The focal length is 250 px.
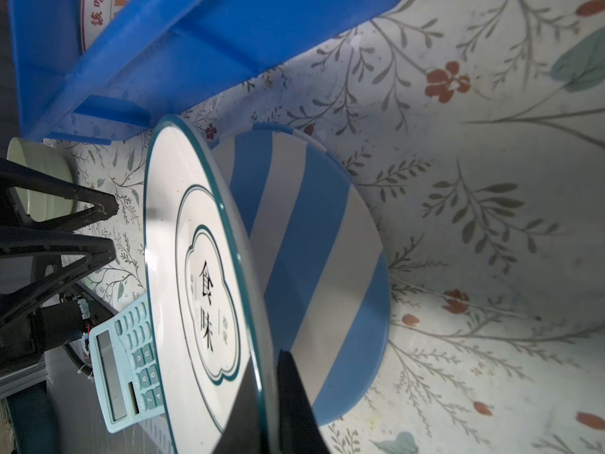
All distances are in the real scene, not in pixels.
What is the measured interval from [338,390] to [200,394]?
0.298 feet

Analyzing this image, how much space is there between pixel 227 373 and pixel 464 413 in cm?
12.5

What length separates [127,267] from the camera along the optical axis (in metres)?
0.324

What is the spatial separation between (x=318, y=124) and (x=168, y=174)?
0.335 ft

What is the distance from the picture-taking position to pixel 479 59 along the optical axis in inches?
5.12

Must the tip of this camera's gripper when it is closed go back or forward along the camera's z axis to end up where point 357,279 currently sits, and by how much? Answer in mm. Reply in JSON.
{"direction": "forward", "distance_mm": 58}

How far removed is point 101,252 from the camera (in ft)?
0.475

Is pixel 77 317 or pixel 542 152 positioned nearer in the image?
pixel 542 152

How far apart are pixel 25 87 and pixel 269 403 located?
370 mm

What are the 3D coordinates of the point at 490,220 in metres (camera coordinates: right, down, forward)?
(0.088, -0.003, 0.133)

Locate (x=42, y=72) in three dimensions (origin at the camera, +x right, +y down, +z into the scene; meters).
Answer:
(-0.281, -0.157, 0.239)

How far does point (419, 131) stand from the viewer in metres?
0.144

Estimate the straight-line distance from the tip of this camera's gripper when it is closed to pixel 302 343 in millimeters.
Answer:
63

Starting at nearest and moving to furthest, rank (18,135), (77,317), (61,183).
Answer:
1. (61,183)
2. (77,317)
3. (18,135)

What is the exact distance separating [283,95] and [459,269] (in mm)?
151

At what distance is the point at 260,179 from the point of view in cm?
17.4

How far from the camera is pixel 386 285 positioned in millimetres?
149

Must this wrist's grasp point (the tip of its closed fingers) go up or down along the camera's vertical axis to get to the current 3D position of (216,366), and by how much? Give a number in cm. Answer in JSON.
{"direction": "down", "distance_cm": 2.7}

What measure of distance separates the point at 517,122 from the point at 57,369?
845 millimetres

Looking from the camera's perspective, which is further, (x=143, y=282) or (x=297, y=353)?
(x=143, y=282)

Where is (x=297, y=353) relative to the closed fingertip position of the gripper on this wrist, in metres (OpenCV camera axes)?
(0.008, 0.025, 0.066)

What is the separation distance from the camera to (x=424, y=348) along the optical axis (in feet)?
0.496

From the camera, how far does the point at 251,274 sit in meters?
0.067

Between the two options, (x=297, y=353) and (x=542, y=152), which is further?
(x=297, y=353)

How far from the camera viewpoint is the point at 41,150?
1.153 feet

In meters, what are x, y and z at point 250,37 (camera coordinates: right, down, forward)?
(-0.031, -0.105, 0.145)

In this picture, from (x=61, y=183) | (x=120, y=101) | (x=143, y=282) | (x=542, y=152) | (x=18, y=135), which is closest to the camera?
(x=542, y=152)
